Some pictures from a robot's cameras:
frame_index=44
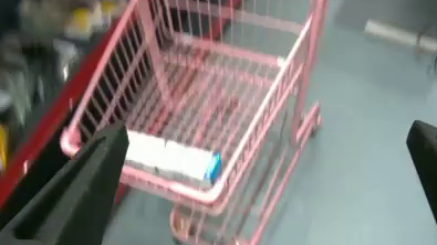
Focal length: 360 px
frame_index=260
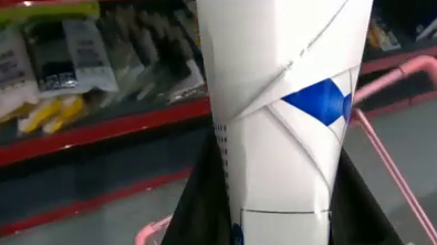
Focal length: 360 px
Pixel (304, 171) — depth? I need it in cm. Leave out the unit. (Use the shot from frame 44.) 131
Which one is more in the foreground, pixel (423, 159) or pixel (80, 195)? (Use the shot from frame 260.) pixel (80, 195)
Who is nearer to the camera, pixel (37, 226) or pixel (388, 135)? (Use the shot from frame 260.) pixel (37, 226)
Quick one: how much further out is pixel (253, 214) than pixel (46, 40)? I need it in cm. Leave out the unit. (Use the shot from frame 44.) 20
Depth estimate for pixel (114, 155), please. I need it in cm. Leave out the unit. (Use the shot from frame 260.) 115
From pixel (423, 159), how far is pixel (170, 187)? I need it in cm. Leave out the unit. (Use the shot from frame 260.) 117
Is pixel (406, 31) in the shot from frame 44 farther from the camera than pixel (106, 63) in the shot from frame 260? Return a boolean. true
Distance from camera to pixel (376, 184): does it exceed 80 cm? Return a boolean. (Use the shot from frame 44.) true
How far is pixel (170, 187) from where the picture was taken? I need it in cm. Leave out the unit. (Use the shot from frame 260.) 128
